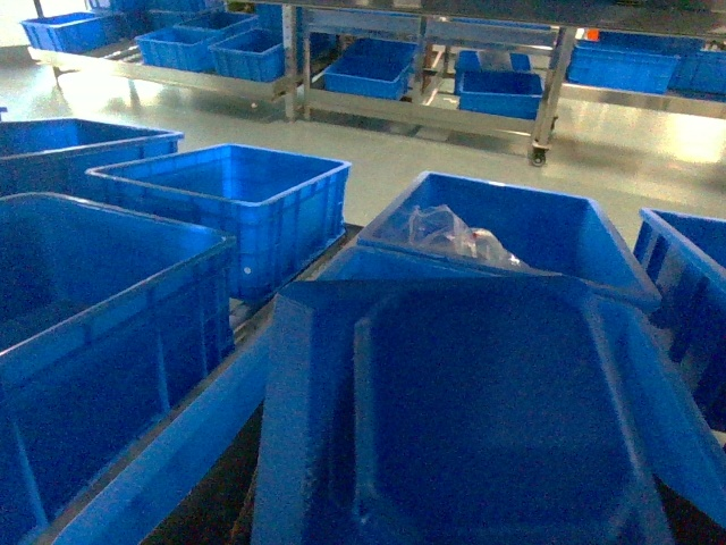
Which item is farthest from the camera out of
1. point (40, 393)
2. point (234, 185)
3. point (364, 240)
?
point (234, 185)

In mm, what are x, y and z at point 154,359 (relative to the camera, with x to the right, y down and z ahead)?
(-214, 75, 445)

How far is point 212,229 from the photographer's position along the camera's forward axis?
547 millimetres

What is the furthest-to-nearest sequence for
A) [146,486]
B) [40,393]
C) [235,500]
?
1. [40,393]
2. [146,486]
3. [235,500]

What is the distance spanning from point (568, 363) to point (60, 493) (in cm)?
43.6

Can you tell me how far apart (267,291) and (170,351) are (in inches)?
10.72

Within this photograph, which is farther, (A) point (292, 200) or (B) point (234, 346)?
(A) point (292, 200)

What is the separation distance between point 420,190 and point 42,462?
69.9 centimetres

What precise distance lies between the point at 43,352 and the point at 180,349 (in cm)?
16.2

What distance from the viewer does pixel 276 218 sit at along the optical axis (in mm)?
705

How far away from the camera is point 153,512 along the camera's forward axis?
231 millimetres

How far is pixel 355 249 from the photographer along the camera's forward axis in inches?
21.65

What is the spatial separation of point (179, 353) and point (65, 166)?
588 mm

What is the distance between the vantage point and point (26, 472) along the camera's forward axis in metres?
0.329

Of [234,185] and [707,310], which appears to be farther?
[234,185]

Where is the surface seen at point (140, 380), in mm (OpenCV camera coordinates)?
(-222, 94, 431)

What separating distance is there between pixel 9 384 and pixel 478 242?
699 millimetres

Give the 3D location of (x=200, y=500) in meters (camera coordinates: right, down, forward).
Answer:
(-0.025, 0.031, 0.065)

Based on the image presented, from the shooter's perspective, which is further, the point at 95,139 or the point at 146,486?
the point at 95,139

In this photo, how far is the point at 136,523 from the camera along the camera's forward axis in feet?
0.719

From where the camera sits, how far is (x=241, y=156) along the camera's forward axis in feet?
3.498

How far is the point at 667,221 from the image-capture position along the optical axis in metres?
0.862

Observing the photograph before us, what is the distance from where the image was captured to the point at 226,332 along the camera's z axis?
1.849ft
